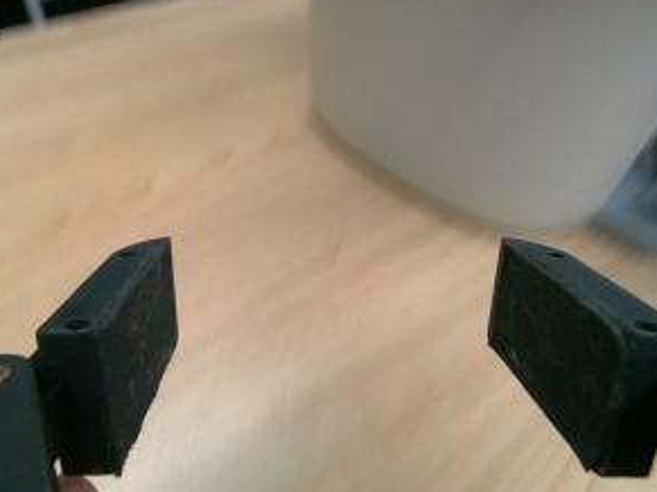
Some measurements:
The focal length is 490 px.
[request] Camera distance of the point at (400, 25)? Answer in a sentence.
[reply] The point at (400, 25) sits 8.2 inches from the camera.
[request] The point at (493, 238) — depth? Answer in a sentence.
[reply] From the lens, the point at (493, 238) is about 9.2 inches away.
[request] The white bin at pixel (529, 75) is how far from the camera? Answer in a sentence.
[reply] Along the camera's viewing axis, the white bin at pixel (529, 75) is 7.4 inches out.
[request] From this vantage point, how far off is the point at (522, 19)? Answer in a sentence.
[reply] The z-distance from the camera to the point at (522, 19) is 6.9 inches.
